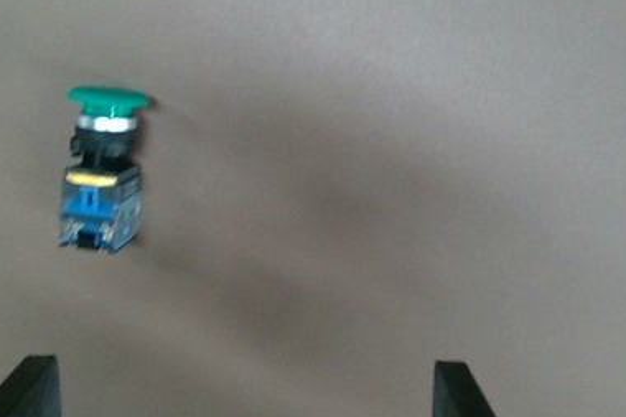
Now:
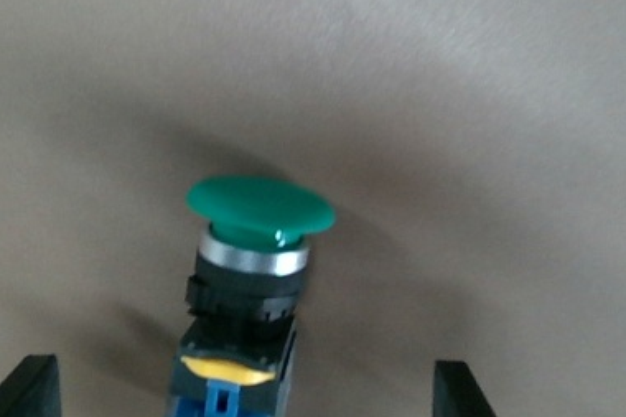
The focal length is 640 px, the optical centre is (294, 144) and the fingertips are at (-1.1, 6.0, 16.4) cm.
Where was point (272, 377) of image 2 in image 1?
[114, 182]
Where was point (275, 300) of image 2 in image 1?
[115, 146]
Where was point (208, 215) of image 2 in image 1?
[77, 101]
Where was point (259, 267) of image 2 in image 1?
[105, 128]
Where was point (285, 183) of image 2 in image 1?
[124, 87]
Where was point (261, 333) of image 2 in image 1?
[111, 165]
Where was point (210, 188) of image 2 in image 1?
[79, 89]
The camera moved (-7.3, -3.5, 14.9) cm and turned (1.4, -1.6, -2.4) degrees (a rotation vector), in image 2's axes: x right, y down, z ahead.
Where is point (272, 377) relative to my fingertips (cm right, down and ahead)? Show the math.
Same point in image 1: (114, 182)
Lens distortion: small
Corrected for the turn = (114, 182) rotated by (-1.4, 1.6, 2.4) degrees = (131, 190)
Disparity in y = 190 - 377 = -187 px
Pixels from centre = 190 - 144 = 46 px
Depth = (focal length × move down - pixels from centre × move ahead) / disparity = (640 × (-3.5) - 46 × 14.9) / (-187) = (-2240 - 685.4) / (-187) = -2925.4 / (-187) = 15.6 cm
Right of the camera = (x - centre x) × depth / focal length = (272 - 294) × 15.6 / 640 = -0.5 cm
Down from the camera = (y - centre y) × depth / focal length = (377 - 144) × 15.6 / 640 = 5.7 cm
Offset = (right, down, depth) - fingertips = (-0.5, 5.7, 15.6) - (-1.1, 6.0, 16.4) = (0.6, -0.3, -0.8) cm
Is that point where the fingertips would close? yes
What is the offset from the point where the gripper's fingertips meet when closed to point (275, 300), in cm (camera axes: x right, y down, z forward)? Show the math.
Same point in image 1: (115, 146)
Lens distortion: small
Corrected for the turn = (115, 146) rotated by (-1.4, 1.6, 2.4) degrees = (134, 154)
Disparity in y = 154 - 300 = -146 px
Pixels from centre = 154 - 144 = 10 px
Depth = (focal length × move down - pixels from centre × move ahead) / disparity = (640 × (-3.5) - 10 × 14.9) / (-146) = (-2240 - 149) / (-146) = -2389 / (-146) = 16.4 cm
Right of the camera = (x - centre x) × depth / focal length = (275 - 294) × 16.4 / 640 = -0.5 cm
Down from the camera = (y - centre y) × depth / focal length = (300 - 144) × 16.4 / 640 = 4.0 cm
Offset = (right, down, depth) - fingertips = (-0.5, 4.0, 16.4) - (-1.1, 6.0, 16.4) = (0.6, -2.0, 0.0) cm
Is that point where the fingertips would close? no
